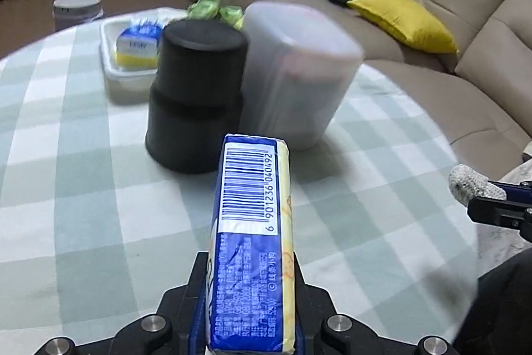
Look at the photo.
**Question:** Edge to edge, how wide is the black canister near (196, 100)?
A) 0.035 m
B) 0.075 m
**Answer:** B

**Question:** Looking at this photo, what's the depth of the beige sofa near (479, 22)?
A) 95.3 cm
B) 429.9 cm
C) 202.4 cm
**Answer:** A

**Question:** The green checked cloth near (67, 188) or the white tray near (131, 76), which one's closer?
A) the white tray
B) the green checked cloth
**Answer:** B

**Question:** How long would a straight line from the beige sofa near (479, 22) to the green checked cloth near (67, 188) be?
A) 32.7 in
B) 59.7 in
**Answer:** B

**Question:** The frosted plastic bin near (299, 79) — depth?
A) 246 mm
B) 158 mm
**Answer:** A

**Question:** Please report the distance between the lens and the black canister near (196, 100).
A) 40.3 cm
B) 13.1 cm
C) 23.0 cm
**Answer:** C

